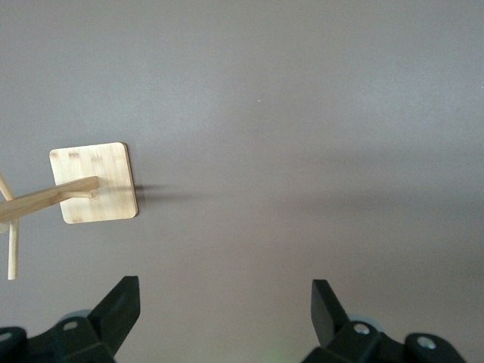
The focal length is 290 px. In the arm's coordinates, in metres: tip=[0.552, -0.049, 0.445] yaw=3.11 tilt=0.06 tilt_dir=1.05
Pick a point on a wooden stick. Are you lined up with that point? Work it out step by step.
Wooden stick: pixel (26, 204)
Spot straight below the gripper: (245, 184)
Offset right in the image ≈ -0.300 m
Offset up in the image ≈ 0.005 m (measured parallel to the ground, though from here the point appears below the landing spot)
Image right, in the arm's axes = (cos(yaw), sin(yaw)) = (cos(3.11), sin(3.11)) = (-1.000, 0.032)
Image up, in the arm's axes = (-sin(yaw), cos(yaw)) = (-0.032, -1.000)
Move = offset right * image right + offset up * image up = -0.300 * (-1.000, 0.032) + 0.005 * (-0.032, -1.000) = (0.300, -0.015) m
Goal = tip + move = (0.552, -0.049) + (0.300, -0.015) = (0.852, -0.064) m
Length of the move = sqrt(0.300^2 + (-0.015)^2) = 0.300 m
Lined up (within 0.02 m)? 0.300 >= 0.02, so no
